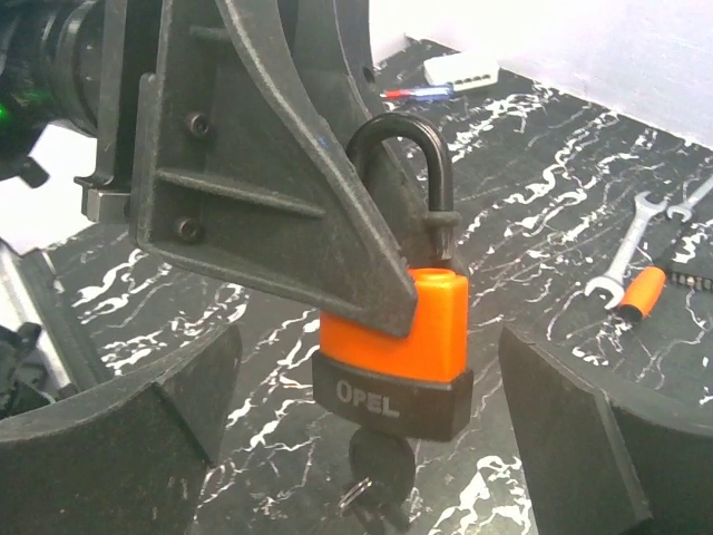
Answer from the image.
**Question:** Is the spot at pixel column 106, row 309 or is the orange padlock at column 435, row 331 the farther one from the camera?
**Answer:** It would be the spot at pixel column 106, row 309.

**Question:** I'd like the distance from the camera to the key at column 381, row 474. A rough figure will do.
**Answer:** The depth is 14 cm.

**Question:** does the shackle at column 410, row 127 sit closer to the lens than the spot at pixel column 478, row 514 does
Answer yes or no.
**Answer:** Yes.

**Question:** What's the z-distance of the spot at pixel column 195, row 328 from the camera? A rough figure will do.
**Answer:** Its depth is about 52 cm.

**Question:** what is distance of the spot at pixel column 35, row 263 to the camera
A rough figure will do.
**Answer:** About 63 cm from the camera.

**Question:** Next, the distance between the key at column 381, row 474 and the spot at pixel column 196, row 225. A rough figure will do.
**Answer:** Looks like 9 cm.

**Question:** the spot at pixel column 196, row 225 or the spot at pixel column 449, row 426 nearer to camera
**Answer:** The spot at pixel column 449, row 426.

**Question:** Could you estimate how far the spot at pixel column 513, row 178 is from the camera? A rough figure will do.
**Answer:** 60 cm or so.

